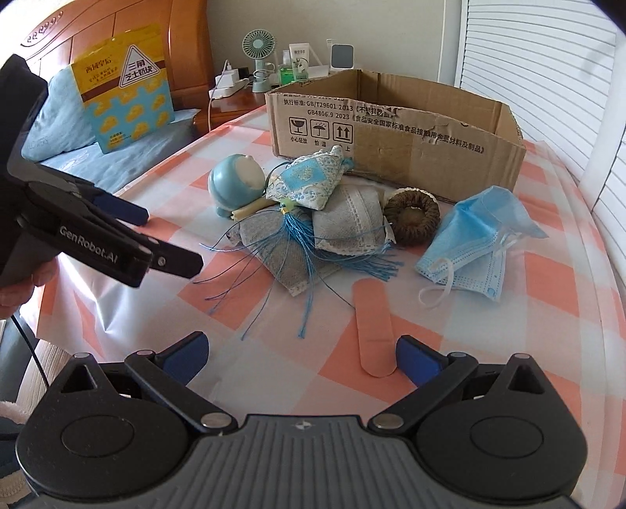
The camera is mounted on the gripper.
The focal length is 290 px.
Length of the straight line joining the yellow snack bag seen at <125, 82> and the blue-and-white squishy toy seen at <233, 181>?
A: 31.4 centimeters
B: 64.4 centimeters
B

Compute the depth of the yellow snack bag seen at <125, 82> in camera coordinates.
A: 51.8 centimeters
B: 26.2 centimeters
A

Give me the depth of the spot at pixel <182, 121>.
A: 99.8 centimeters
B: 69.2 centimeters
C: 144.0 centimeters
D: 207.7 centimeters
B

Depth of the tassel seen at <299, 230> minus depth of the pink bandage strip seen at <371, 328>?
3.0 centimeters

